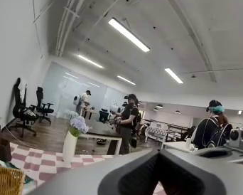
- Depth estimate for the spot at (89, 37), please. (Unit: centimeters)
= 425.6
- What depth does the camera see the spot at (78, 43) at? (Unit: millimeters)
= 4558
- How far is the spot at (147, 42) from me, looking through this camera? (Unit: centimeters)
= 330.2
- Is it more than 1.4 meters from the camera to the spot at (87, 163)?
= no
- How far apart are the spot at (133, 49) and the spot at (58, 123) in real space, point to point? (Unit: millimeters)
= 3903
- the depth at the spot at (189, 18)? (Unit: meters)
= 1.694
